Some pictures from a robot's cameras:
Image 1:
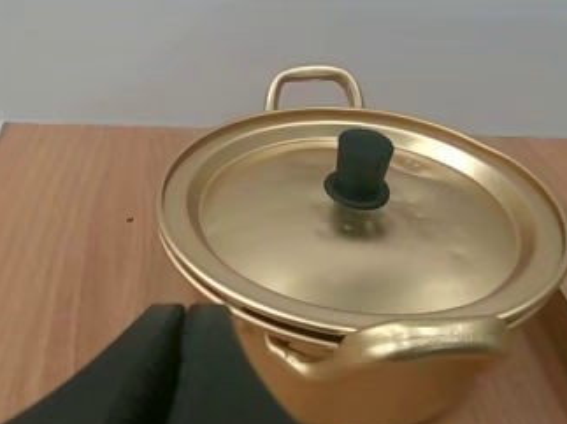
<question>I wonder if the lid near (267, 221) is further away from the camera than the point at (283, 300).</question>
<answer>Yes</answer>
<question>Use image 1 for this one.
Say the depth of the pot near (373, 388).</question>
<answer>The depth is 24.6 cm.</answer>
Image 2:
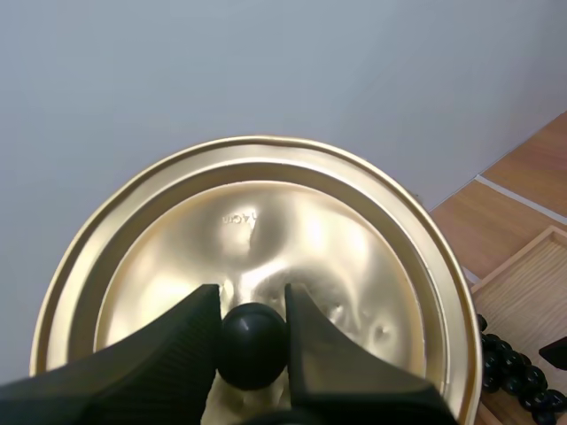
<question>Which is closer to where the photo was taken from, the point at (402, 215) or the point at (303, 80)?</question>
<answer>Pretty sure it's the point at (402, 215).</answer>
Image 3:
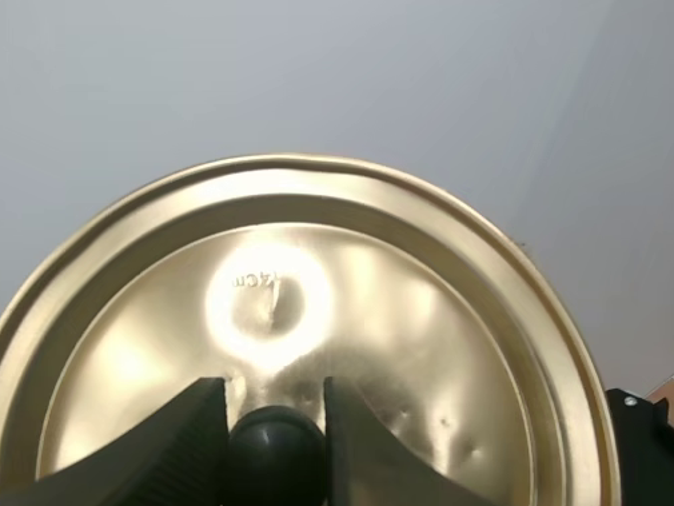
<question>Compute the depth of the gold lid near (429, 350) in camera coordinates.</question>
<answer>About 14.2 cm.</answer>
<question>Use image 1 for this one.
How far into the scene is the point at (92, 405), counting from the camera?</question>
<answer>Approximately 8.1 cm.</answer>
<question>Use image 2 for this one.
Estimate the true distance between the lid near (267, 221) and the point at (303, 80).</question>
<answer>Straight line: 24.1 cm.</answer>
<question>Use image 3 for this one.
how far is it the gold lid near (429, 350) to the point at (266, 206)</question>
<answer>Looks like 6.0 cm.</answer>
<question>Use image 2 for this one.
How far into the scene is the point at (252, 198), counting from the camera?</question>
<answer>I'd say 14.7 cm.</answer>
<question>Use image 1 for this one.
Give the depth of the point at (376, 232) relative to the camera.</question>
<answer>I'd estimate 27.0 cm.</answer>
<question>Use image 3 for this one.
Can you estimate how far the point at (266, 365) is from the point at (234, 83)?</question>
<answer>They're about 30.4 cm apart.</answer>
